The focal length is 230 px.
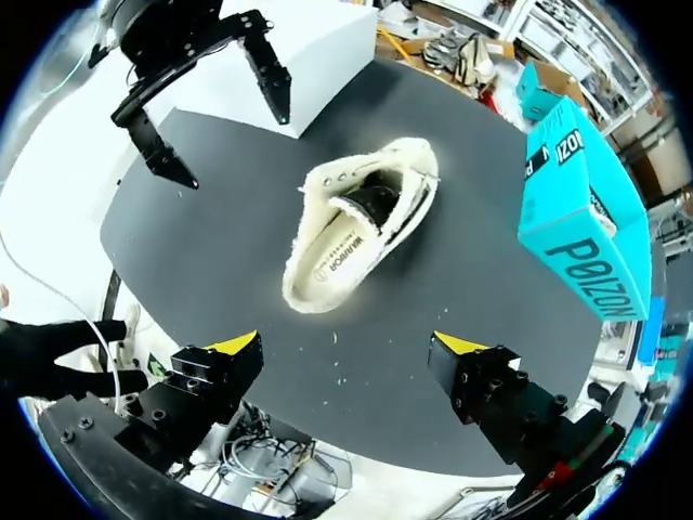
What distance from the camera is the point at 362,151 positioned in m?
0.318

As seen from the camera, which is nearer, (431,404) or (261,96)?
(261,96)

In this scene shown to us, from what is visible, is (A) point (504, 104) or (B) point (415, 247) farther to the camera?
(A) point (504, 104)

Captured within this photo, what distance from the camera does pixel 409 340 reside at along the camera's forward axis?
26.9 cm

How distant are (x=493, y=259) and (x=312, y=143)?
0.324 metres

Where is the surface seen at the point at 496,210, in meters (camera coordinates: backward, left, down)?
(-0.302, -0.236, -0.074)

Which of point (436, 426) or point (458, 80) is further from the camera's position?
point (458, 80)

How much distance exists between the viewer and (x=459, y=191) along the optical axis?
12.08 inches

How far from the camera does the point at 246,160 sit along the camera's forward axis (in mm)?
315

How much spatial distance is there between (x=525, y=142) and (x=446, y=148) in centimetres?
23.0

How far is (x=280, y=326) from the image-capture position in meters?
0.273

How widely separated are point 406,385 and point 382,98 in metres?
0.465

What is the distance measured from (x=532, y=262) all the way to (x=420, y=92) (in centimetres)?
37.4

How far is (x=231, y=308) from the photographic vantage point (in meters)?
0.277

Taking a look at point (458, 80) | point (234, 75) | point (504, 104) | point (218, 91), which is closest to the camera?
point (234, 75)

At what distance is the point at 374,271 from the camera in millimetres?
285

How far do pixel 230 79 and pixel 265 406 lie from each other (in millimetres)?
447

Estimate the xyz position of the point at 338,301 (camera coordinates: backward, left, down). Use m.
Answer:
(-0.240, 0.010, 0.047)

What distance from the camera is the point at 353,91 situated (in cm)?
34.3

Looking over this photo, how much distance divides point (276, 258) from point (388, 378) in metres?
0.213

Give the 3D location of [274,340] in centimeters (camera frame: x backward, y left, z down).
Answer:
(-27.0, 9.4, 10.7)

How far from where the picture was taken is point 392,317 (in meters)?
0.275

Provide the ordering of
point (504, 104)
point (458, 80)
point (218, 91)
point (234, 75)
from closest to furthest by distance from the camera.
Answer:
point (234, 75), point (218, 91), point (504, 104), point (458, 80)
